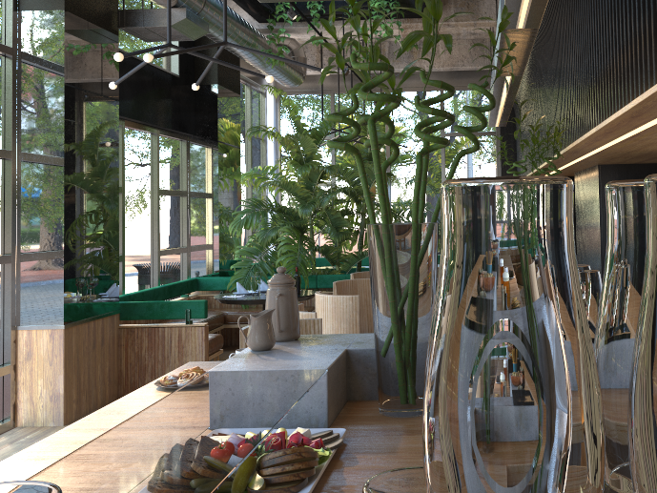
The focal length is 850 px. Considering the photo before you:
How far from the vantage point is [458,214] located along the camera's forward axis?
47 cm

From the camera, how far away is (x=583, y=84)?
17.3 feet

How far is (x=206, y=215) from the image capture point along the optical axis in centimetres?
1101

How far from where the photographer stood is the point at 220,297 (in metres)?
9.16

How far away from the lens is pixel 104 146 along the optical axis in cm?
775

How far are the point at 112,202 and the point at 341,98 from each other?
764 centimetres

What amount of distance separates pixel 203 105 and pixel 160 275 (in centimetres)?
224

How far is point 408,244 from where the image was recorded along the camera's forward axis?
7.42 feet

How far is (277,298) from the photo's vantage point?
2700 millimetres

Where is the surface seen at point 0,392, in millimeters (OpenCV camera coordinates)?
(-2477, 1096, 7082)

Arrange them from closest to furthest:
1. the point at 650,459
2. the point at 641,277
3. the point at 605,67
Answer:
the point at 650,459, the point at 641,277, the point at 605,67

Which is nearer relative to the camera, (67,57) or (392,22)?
(67,57)

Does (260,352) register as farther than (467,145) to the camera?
No

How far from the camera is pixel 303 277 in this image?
10.5 m

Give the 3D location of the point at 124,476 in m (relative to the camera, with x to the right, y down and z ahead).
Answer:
(-0.31, 0.35, 1.42)

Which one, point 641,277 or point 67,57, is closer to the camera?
point 641,277

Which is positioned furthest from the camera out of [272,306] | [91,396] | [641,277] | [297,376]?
[91,396]

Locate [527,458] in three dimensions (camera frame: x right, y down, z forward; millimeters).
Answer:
(103, 110, 440)

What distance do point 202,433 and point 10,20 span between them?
619 centimetres

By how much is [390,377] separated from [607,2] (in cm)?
279

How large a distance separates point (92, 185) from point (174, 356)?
5.54ft

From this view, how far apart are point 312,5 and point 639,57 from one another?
718 centimetres

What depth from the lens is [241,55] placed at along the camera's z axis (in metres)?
10.2
